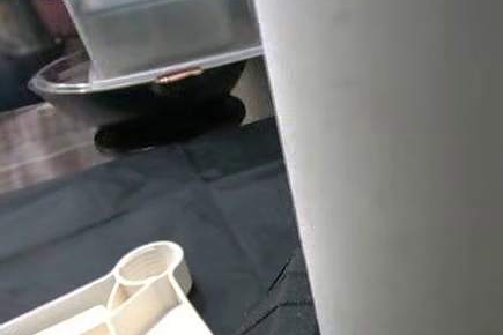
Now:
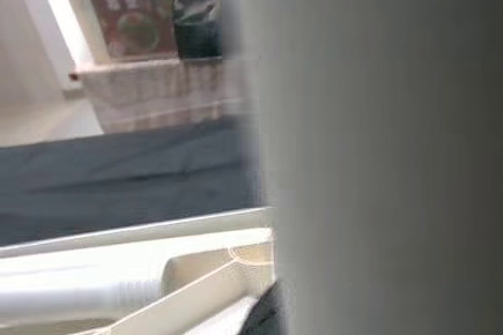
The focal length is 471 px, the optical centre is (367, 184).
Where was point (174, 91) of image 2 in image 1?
out of view
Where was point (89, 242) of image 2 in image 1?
out of view
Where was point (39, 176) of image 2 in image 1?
out of view
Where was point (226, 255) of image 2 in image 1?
out of view
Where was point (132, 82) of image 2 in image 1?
out of view
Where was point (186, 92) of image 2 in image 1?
out of view
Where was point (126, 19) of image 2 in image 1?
out of view
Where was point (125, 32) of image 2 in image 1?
out of view
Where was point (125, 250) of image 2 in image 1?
out of view
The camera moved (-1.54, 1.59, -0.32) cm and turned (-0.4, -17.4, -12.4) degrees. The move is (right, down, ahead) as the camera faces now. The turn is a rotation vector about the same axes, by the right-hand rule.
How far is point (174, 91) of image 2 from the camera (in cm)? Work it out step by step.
Match in image 1: out of view, so can't triangulate
Estimated depth: about 101.0 cm
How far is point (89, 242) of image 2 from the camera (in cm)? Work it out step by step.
Match in image 1: out of view, so can't triangulate
Estimated depth: about 37.7 cm
